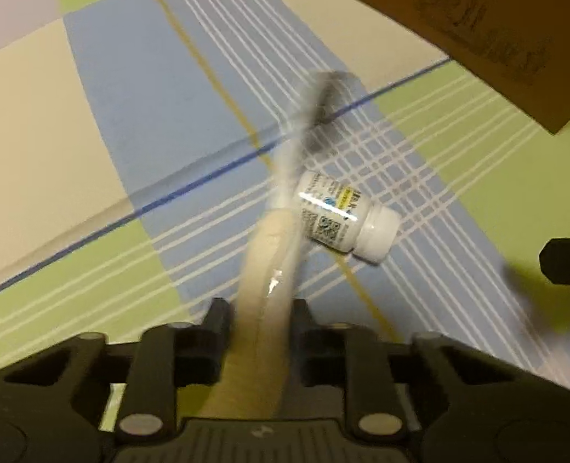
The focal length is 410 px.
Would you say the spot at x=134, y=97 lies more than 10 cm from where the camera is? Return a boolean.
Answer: true
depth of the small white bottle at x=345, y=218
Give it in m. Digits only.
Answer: 0.170
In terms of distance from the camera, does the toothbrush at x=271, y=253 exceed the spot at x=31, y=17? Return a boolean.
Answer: false
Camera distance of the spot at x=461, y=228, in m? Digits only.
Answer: 0.201
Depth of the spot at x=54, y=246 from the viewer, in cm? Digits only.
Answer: 17.6
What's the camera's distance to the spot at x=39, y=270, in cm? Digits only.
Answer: 17.0
